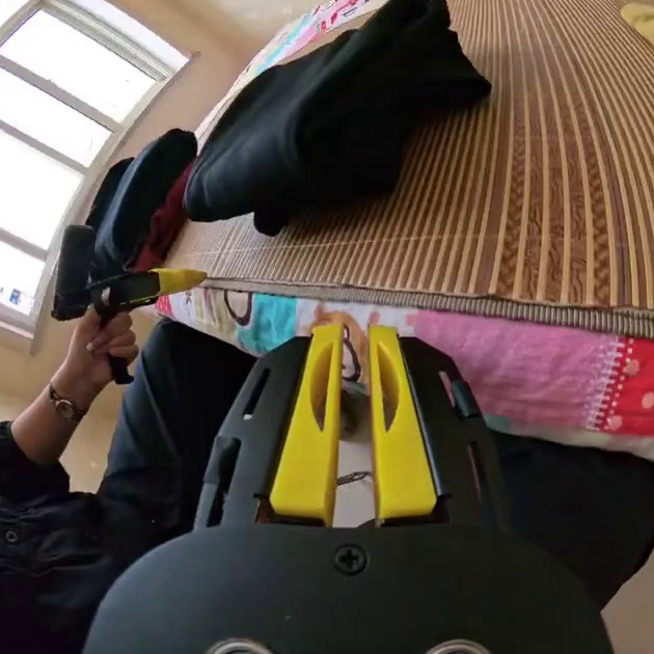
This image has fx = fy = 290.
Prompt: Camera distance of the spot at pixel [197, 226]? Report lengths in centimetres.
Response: around 49.8 centimetres

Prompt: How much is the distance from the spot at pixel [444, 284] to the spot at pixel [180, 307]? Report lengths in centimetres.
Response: around 43.0 centimetres

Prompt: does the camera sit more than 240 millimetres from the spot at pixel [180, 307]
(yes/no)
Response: yes

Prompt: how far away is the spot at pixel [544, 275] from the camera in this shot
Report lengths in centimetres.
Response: around 12.4 centimetres

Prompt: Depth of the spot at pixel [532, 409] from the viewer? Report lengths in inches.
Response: around 5.1 inches

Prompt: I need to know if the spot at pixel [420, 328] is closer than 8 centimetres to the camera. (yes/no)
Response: no

